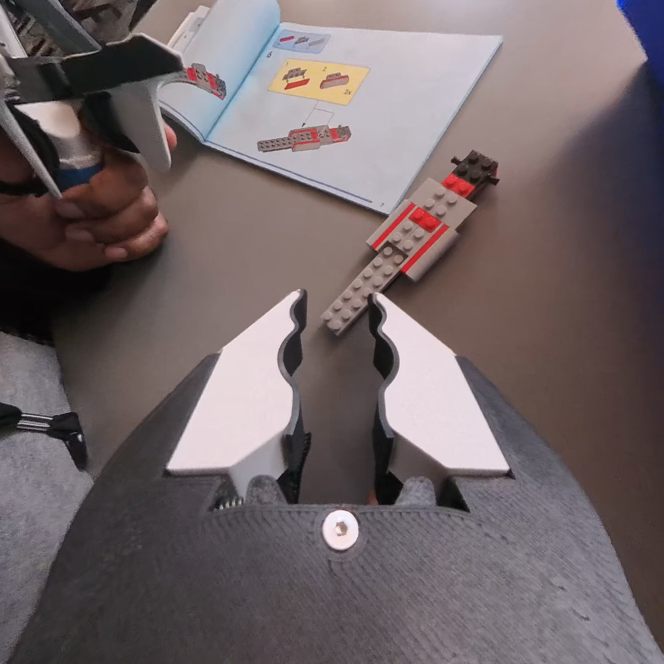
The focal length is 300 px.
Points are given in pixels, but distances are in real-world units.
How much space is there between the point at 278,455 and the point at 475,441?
0.046m

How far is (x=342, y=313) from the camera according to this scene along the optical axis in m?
0.167

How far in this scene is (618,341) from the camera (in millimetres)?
121

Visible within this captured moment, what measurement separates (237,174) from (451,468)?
0.828ft

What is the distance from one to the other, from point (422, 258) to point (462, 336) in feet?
0.143

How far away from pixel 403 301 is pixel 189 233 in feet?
0.603

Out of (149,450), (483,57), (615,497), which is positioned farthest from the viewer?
(483,57)

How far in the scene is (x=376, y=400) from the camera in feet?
0.515

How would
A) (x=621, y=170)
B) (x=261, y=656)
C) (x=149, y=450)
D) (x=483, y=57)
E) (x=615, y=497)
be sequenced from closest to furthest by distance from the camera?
(x=261, y=656), (x=149, y=450), (x=615, y=497), (x=621, y=170), (x=483, y=57)

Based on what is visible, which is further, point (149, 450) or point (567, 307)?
point (567, 307)

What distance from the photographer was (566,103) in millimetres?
149

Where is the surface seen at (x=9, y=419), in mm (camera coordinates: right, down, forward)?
(-197, 53, 196)

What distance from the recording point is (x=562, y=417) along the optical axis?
12.3 cm

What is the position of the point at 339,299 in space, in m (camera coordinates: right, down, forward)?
(0.005, -0.019, 0.172)

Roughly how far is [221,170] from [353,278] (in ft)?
0.527

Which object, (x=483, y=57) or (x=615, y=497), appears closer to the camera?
(x=615, y=497)

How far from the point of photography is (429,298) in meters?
0.156

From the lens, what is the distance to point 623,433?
0.375 feet

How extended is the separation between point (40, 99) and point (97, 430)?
21.5 centimetres

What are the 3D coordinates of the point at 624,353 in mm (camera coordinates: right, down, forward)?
(119, 8, 119)

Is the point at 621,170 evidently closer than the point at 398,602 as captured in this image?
No

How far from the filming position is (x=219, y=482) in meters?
0.063

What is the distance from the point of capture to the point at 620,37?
14.5cm
